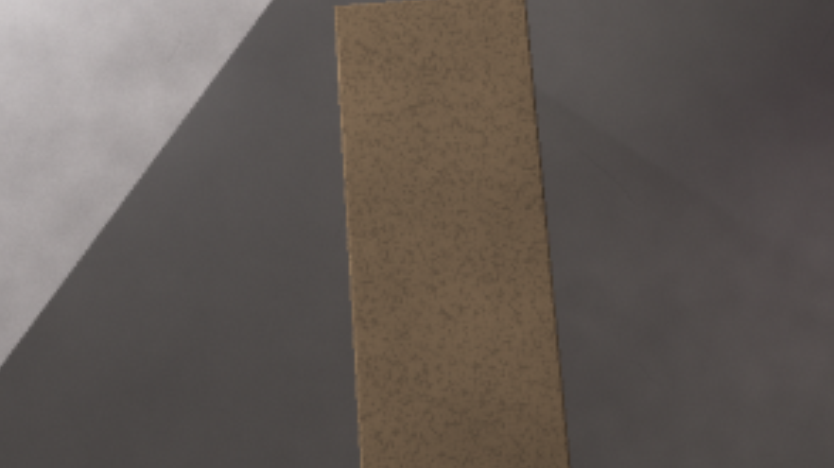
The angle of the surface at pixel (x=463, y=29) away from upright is 90°.
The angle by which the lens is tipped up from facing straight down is 11°.
